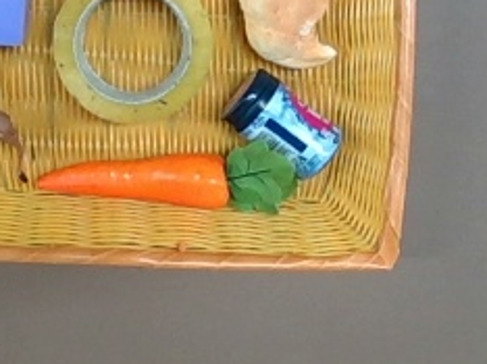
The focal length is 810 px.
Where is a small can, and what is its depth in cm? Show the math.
Location: (284, 121)
Endpoints: (240, 92), (329, 161)
Apparent size = sqrt((329 - 240)^2 + (161 - 92)^2) = 113 px
Real size ≈ 8.0 cm
Distance from the camera = focal length * real size / apparent size = 810 * 8.0 / 113 = 57.3 cm
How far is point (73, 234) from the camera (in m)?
0.58
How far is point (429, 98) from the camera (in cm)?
61.7
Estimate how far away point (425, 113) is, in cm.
61.9
